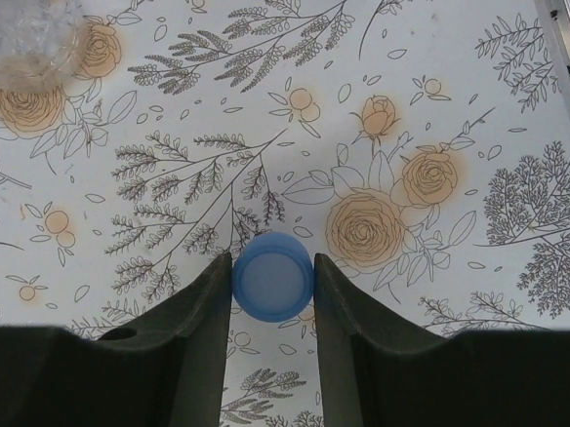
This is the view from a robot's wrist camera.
is point (x=133, y=125) more distant from the lens than point (x=216, y=407)
Answer: Yes.
How far is it from point (x=133, y=125) over to point (x=134, y=210), in inches? Digits only.
Answer: 1.7
Estimate the real-world distance between point (x=316, y=154) and point (x=126, y=9). Use inches. Digits only.
Answer: 4.6
Guess how far point (x=415, y=246) is from the lens. Use inches. Digits only.
Answer: 7.6
Guess how far point (x=126, y=9) is from the lens. Use inches. Digits only.
Answer: 7.2
